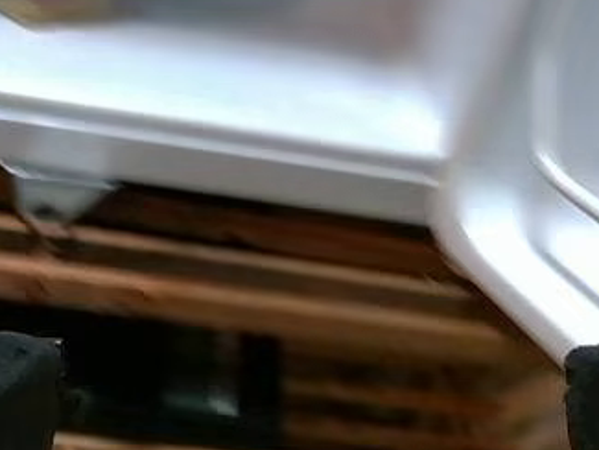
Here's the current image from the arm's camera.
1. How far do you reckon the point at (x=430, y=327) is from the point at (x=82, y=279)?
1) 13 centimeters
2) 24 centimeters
1)
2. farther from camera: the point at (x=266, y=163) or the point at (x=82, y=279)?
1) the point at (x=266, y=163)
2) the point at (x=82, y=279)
1)
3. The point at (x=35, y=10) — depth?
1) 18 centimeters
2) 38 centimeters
2)
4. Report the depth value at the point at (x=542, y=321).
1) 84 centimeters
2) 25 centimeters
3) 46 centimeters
2)
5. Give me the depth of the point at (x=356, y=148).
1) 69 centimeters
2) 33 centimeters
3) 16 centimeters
2)
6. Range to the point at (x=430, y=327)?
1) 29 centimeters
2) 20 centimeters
1)
